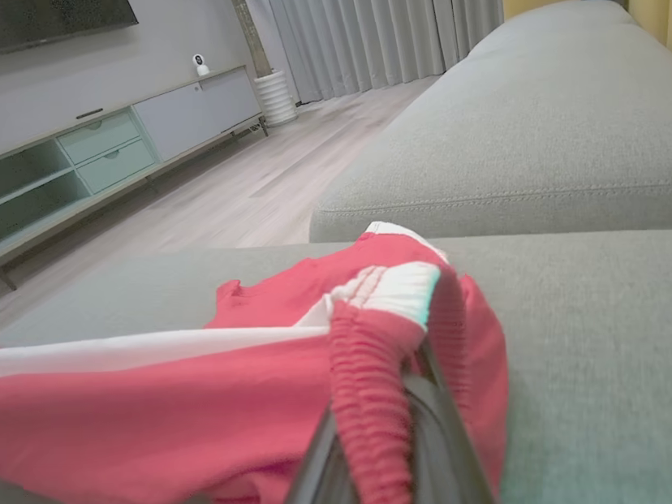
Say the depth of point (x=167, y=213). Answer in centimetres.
Its depth is about 209.7 cm.

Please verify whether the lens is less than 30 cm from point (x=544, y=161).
no

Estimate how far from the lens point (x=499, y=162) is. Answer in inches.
It's 17.8 in away.

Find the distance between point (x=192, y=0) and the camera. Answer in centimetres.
Around 303.4 cm.

